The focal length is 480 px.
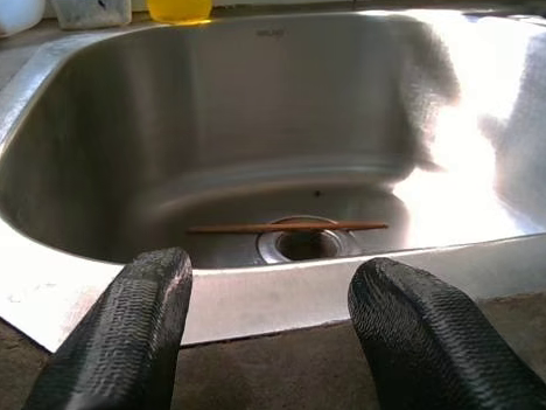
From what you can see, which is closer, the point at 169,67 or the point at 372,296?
the point at 372,296

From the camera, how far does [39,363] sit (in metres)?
0.10

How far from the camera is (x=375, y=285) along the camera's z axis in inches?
3.64

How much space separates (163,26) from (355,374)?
1.529 feet

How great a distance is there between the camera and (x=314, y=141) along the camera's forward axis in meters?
0.60

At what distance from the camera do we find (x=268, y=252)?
1.611 ft

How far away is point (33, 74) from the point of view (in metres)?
0.33

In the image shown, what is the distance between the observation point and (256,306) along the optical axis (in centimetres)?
11.2

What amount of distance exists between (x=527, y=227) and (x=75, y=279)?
1.513ft

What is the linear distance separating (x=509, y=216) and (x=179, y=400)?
480 mm

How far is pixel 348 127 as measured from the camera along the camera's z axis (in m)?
0.59

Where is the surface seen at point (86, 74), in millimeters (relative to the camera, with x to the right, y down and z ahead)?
(-160, -112, 401)

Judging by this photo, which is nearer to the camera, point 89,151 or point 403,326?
point 403,326

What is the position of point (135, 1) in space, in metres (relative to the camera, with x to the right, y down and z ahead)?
(-0.152, -0.224, 0.524)

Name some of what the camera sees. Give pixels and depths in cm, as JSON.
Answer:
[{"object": "chopstick", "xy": [285, 226], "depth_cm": 52.9}]

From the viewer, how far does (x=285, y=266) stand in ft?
0.41

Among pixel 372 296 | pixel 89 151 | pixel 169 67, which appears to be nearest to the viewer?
pixel 372 296
